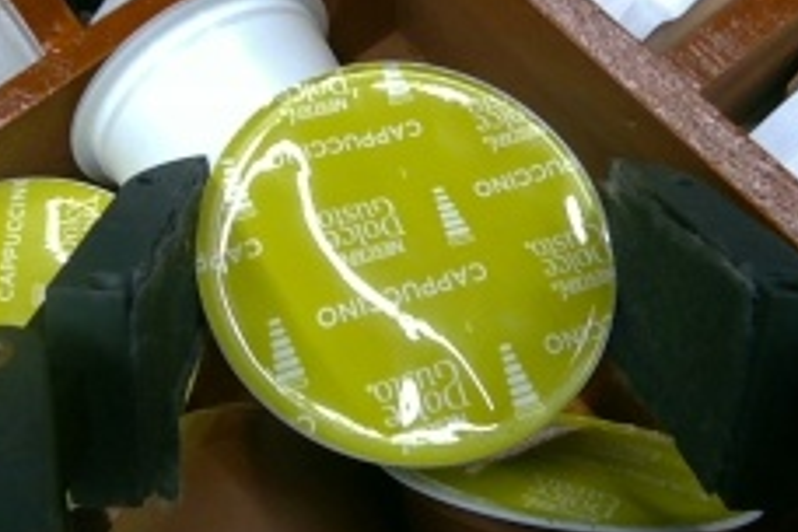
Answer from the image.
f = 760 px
gripper aperture needed for the glossy yellow-green foil lid at (407, 285)? I need it in centimetres. Format: JSON -> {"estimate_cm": 4.6}
What's the camera's distance to the glossy yellow-green foil lid at (407, 285)? I need it in centimetres. Format: JSON -> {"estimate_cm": 8.2}
Roughly how far is the glossy yellow-green foil lid at (407, 285) from the white cup at (232, 47) in the actual scene? I need it in centimetres. Format: JSON -> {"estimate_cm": 5.5}
